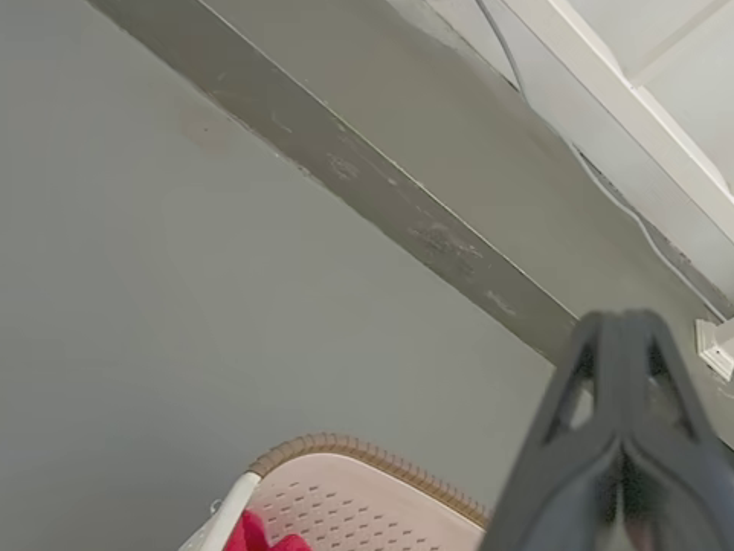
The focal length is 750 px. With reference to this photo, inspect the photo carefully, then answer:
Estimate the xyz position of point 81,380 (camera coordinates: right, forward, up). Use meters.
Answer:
(-0.179, 0.550, -0.069)

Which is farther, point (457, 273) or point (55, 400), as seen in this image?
point (457, 273)

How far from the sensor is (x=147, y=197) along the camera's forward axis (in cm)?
65.6

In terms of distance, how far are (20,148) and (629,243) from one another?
2.273ft

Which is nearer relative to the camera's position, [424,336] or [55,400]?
[55,400]

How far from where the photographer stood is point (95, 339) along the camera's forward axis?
57.0cm

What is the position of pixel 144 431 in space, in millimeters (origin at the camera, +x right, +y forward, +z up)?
(-144, 555, -105)

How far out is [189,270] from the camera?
0.643 m

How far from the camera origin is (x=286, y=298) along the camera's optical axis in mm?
682

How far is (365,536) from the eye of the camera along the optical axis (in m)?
0.525

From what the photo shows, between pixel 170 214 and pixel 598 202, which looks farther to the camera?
pixel 598 202

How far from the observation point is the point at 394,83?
81.4 centimetres

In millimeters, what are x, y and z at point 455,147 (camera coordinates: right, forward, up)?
(96, 828, 141)

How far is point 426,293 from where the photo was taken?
2.583 ft

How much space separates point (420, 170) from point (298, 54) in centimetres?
15.3

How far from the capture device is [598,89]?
0.758m

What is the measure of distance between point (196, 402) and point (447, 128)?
1.339 ft

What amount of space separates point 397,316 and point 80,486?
321mm

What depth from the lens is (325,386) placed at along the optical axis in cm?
65.7

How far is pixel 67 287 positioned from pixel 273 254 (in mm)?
172

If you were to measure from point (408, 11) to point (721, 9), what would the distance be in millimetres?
383
